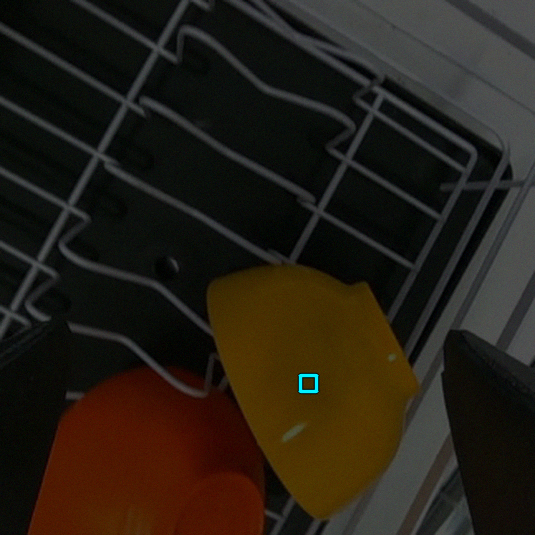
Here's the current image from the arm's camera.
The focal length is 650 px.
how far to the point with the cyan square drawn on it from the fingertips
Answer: 9.5 cm
